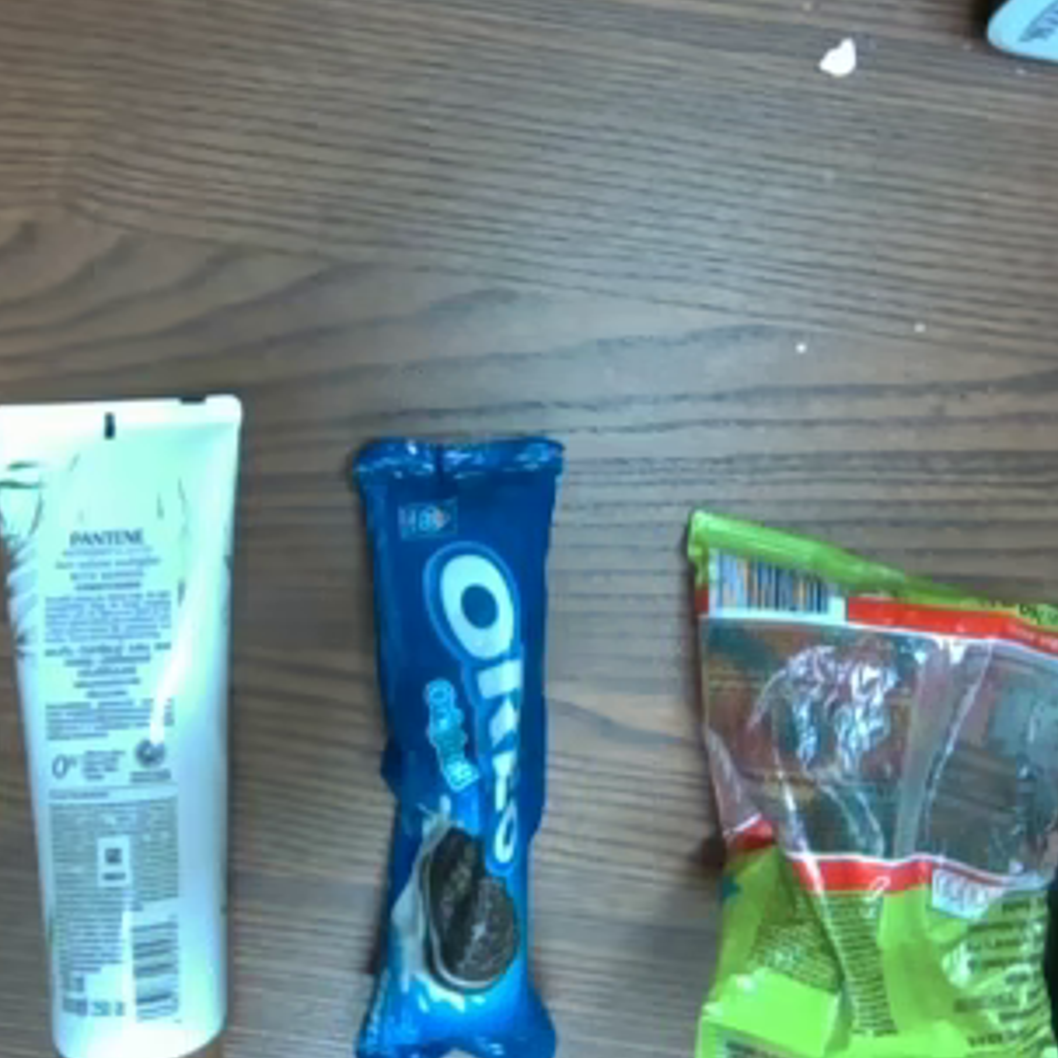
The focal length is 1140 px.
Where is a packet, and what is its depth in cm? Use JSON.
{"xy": [899, 693], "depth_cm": 34.5}
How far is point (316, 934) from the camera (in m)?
0.36
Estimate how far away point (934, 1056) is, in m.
0.32
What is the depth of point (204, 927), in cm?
32.7
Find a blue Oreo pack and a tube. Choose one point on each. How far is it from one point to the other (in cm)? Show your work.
Blue Oreo pack: at (455, 501), depth ≈ 32.9 cm
Tube: at (116, 469), depth ≈ 33.8 cm
Offset in the image plane ≈ 10.1 cm
Depth offset = 33.8 - 32.9 = 0.9 cm
Straight-line distance = √(offset in the image plane² + depth offset²) = √(10.1² + 0.9²) = 10.1 cm
